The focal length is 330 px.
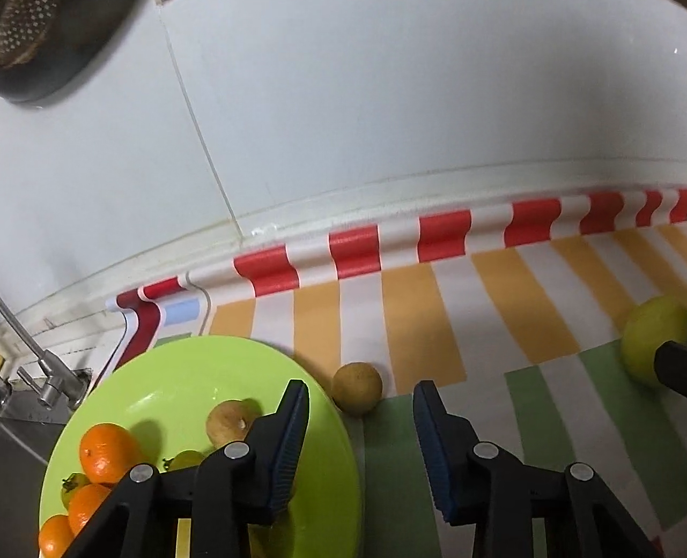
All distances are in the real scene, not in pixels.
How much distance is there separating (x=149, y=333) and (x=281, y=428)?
0.245m

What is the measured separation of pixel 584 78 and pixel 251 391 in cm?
32.9

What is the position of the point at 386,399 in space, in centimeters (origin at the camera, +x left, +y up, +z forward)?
(-2.3, -6.3, 16.4)

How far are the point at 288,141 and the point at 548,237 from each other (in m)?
0.217

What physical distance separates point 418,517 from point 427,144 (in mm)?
228

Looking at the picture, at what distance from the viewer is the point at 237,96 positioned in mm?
194

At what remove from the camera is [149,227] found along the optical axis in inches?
9.87

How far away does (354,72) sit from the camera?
0.618 feet

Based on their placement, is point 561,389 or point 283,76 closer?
point 561,389

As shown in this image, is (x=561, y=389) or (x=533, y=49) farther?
(x=533, y=49)

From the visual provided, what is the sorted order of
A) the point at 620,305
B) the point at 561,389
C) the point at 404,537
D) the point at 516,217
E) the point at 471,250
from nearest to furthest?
the point at 404,537
the point at 561,389
the point at 620,305
the point at 516,217
the point at 471,250

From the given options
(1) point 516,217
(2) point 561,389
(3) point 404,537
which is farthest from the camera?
(1) point 516,217

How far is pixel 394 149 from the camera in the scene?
0.728 ft

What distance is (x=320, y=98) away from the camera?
0.652 feet

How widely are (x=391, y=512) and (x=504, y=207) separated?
210 mm

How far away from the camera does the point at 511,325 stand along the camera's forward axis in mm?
180

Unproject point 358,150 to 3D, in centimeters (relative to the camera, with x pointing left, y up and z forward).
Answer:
(-1.0, 9.2, 22.3)

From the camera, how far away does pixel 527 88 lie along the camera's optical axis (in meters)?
0.186

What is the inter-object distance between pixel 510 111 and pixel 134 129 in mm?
282

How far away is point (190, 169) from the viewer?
224 mm

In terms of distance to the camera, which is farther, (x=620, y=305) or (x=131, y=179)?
(x=131, y=179)

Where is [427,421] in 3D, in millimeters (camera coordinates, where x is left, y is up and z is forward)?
(-26, -43, 91)

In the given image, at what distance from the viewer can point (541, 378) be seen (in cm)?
14.6
